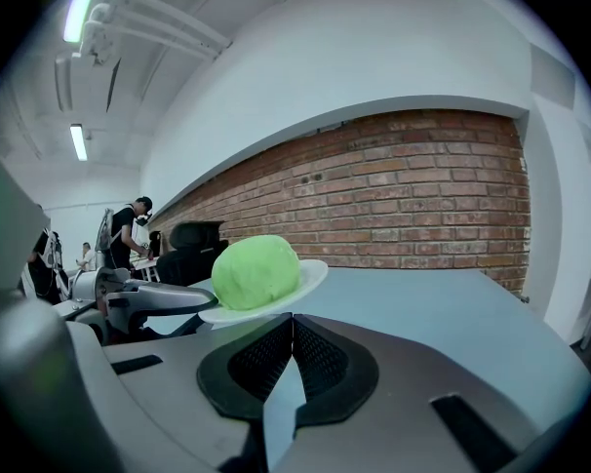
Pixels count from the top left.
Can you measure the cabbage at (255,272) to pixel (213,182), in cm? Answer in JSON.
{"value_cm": 123.9}
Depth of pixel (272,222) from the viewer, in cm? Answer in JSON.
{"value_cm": 82.1}
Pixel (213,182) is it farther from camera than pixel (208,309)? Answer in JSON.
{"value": true}
